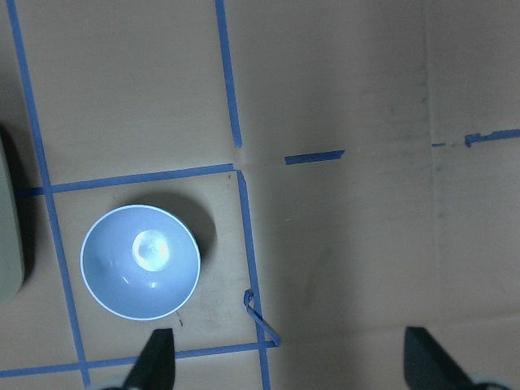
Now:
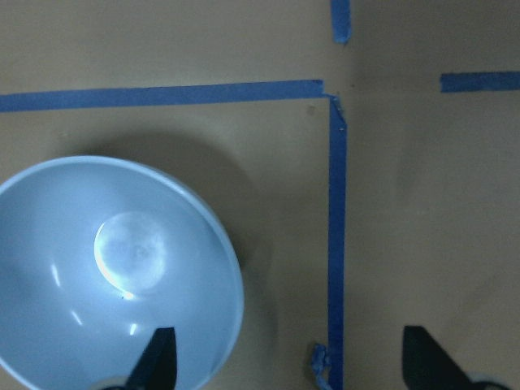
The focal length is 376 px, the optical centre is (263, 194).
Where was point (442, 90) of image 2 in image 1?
[286, 164]
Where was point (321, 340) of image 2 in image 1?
[247, 288]
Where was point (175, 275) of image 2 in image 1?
[172, 260]
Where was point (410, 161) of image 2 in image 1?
[277, 196]
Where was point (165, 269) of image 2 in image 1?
[167, 257]
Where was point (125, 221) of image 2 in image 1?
[147, 235]
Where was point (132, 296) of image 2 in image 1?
[151, 273]
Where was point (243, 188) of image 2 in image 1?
[201, 215]
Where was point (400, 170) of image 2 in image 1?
[273, 200]
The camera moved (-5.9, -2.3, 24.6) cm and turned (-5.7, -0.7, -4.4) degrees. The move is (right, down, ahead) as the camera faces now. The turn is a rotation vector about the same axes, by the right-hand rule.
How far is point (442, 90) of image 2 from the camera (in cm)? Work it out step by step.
In image 1: (286, 164)
Lens distortion: small
Without the rotation = (286, 164) rotated by (5.7, 0.7, 4.4) degrees = (295, 128)
Shift in x = 295 − 442 = -147 px
Pixels from centre = 295 − 263 = 32 px
Depth = (focal length × move right − pixels from centre × move ahead) / shift = (376 × (-5.9) − 32 × 24.6) / (-147) = (-2218.4 − 787.2) / (-147) = -3005.6 / (-147) = 20.4 cm
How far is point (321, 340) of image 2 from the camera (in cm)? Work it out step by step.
In image 1: (247, 288)
Lens distortion: small
Without the rotation = (247, 288) rotated by (5.7, 0.7, 4.4) degrees = (246, 248)
Shift in y = 248 − 340 = -92 px
Pixels from centre = 248 − 194 = 54 px
Depth = (focal length × move down − pixels from centre × move ahead) / shift = (376 × (-2.3) − 54 × 24.6) / (-92) = (-864.8 − 1328.4) / (-92) = -2193.2 / (-92) = 23.8 cm
